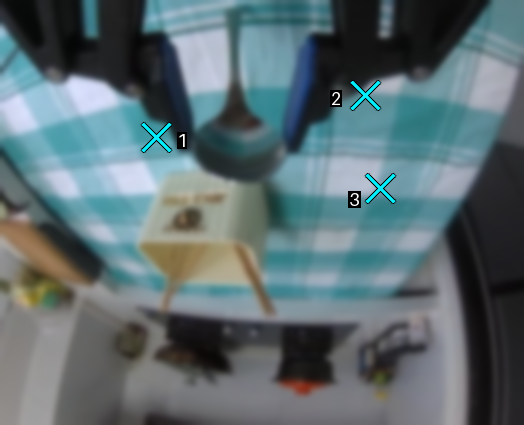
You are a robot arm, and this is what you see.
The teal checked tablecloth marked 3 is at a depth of 39.1 centimetres.
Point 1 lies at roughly 35.1 centimetres from the camera.
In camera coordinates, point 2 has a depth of 27.7 centimetres.
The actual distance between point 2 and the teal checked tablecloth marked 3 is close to 16.0 centimetres.
